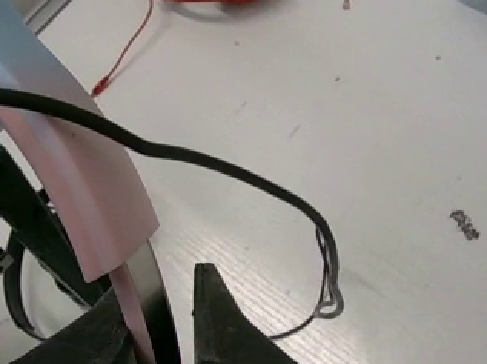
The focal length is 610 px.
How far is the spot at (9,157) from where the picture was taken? 11.1in
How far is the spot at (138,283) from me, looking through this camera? 4.0in
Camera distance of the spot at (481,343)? 17.9in
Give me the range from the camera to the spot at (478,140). 20.8in
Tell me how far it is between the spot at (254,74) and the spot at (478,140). 8.9in
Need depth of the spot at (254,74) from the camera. 24.7in
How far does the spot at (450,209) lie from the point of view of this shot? 20.0in
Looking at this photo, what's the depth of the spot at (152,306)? 4.2in
